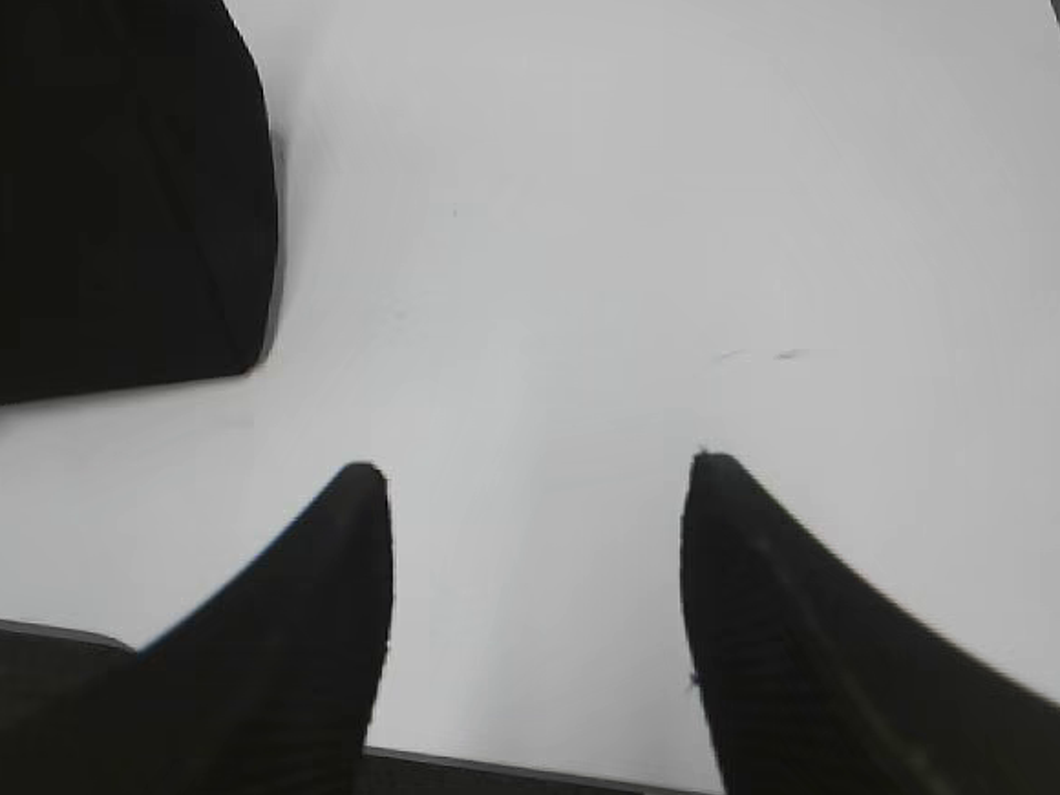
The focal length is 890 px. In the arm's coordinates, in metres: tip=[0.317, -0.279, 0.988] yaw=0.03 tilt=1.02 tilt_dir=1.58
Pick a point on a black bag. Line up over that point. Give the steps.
Black bag: at (110, 180)
Where the gripper would land: (511, 786)
Error right in the picture ≈ -0.128 m
Error up in the picture ≈ 0.159 m
Picture right, in the arm's axes = (cos(yaw), sin(yaw)) = (cos(0.03), sin(0.03)) = (1.000, 0.030)
Picture up, in the arm's axes = (-sin(yaw), cos(yaw)) = (-0.030, 1.000)
Move = error right · picture right + error up · picture up = -0.128 · (1.000, 0.030) + 0.159 · (-0.030, 1.000) = (-0.133, 0.155) m
Target = tip + move = (0.317, -0.279) + (-0.133, 0.155) = (0.184, -0.124) m
Distance to move = √((-0.133)² + 0.155²) = 0.204 m
Lined up already (within 0.02 m)? 0.204 ≥ 0.02, so no
